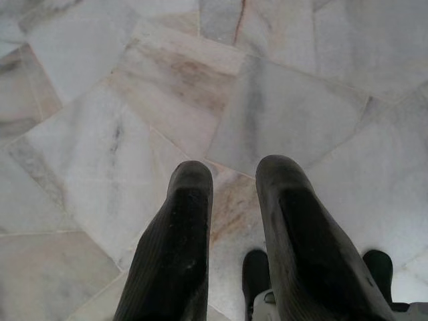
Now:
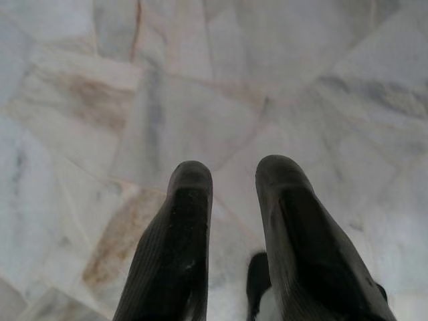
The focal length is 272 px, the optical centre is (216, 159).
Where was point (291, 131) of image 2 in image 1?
[394, 133]
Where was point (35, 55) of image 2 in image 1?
[136, 30]
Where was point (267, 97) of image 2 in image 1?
[371, 96]
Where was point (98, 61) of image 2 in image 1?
[199, 42]
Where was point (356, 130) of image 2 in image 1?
out of view
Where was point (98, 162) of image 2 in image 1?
[196, 141]
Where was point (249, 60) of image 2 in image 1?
[355, 56]
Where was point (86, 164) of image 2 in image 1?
[184, 142]
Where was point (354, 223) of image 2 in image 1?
out of view
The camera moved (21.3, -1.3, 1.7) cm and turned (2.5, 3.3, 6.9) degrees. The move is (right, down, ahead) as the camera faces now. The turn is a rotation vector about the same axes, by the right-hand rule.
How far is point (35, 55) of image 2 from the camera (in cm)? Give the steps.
In image 1: (136, 30)
Lens distortion: small
With the camera's turn undone = (136, 30) rotated by (-2.5, -3.3, -6.9) degrees = (106, 53)
Disparity in x = 106 − 35 = 71 px
Pixels from centre = 106 − 216 = -110 px
Depth = (focal length × move right − pixels from centre × move ahead) / disparity = (272 × 21.3 − (-110) × 1.7) / 71 = (5793.6 − (-187)) / 71 = 5980.6 / 71 = 84.2 cm
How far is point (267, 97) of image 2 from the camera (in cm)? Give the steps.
In image 1: (371, 96)
Lens distortion: small
With the camera's turn undone = (371, 96) rotated by (-2.5, -3.3, -6.9) degrees = (342, 94)
Disparity in x = 342 − 267 = 75 px
Pixels from centre = 342 − 216 = 126 px
Depth = (focal length × move right − pixels from centre × move ahead) / disparity = (272 × 21.3 − 126 × 1.7) / 75 = (5793.6 − 214.2) / 75 = 5579.4 / 75 = 74.4 cm
